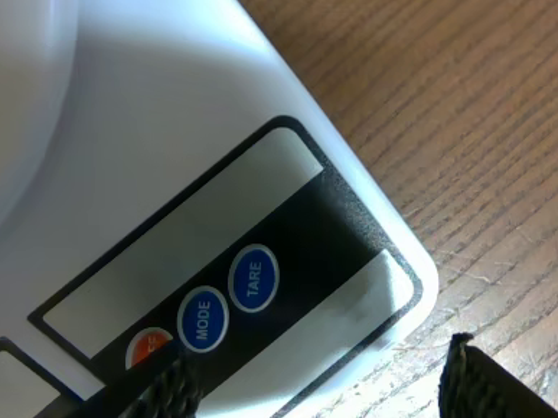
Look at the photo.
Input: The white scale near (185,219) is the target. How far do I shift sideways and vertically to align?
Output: Left by 1.1 inches, up by 1.1 inches
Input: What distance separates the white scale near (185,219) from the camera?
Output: 3.8 inches
